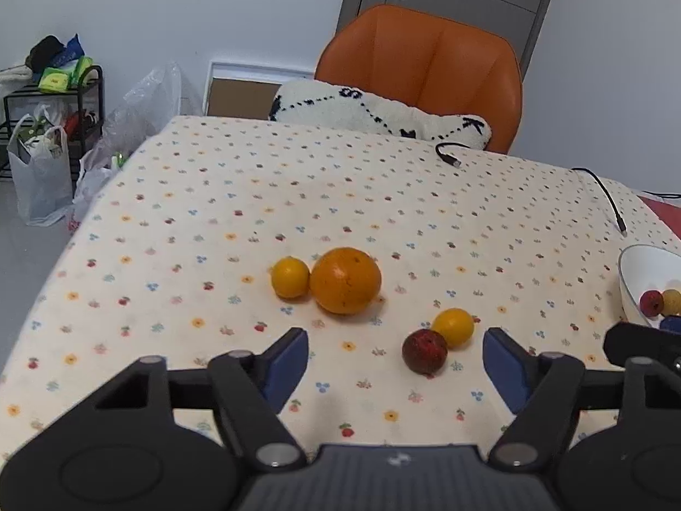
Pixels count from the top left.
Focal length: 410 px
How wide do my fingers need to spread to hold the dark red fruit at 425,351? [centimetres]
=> 2.6
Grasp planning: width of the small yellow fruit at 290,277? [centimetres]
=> 2.4
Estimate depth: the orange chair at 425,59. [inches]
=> 36.0
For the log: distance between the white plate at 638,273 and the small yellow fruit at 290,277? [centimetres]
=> 32.0
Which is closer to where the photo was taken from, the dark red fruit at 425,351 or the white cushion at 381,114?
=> dark red fruit
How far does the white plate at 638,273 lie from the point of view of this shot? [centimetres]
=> 34.9
